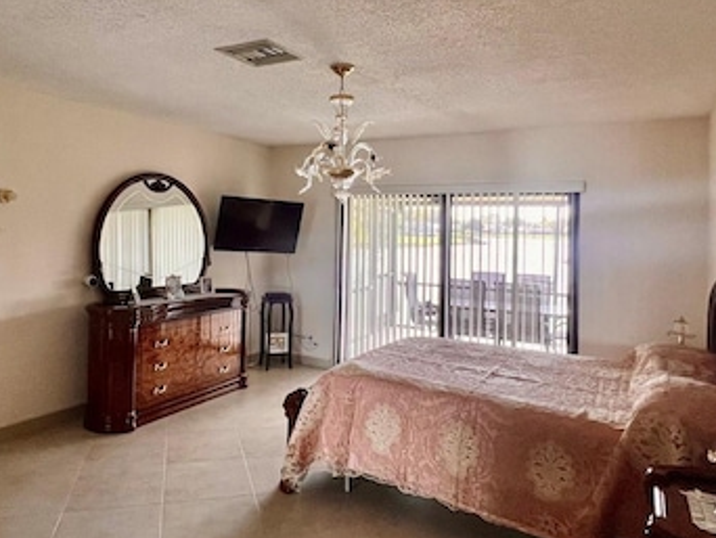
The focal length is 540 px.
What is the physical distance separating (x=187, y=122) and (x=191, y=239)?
3.66 feet

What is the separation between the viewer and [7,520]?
2.77 m

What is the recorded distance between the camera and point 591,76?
3.14 m

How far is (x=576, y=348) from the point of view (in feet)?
15.8

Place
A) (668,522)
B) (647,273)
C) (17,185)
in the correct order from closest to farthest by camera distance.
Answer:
(668,522), (17,185), (647,273)

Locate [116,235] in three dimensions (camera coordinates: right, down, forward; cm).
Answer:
(-200, -30, 424)

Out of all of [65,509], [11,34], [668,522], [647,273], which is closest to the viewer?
[668,522]

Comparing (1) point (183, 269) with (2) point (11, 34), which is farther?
(1) point (183, 269)

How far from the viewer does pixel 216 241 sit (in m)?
5.20

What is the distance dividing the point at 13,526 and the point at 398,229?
3.94 meters

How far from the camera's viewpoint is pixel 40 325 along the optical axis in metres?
3.85

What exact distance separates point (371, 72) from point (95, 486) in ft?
9.51

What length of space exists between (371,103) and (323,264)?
2.42 metres

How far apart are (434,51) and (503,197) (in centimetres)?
256

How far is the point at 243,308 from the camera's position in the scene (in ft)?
16.9

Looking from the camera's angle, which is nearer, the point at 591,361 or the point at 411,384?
the point at 411,384

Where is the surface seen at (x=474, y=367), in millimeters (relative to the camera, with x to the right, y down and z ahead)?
(703, 578, 3513)

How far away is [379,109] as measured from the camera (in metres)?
4.07

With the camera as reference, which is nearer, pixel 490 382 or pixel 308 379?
pixel 490 382

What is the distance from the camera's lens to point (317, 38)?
2480 millimetres

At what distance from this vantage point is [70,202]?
3930 mm

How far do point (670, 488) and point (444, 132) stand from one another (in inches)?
148

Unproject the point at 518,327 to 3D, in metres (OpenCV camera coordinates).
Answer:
(1.41, 0.48, 5.05)
